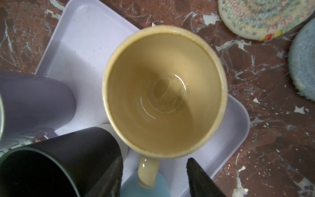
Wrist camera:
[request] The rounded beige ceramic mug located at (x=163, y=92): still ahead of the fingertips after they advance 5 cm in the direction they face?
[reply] Yes.
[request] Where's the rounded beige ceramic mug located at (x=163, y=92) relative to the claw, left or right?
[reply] Right.
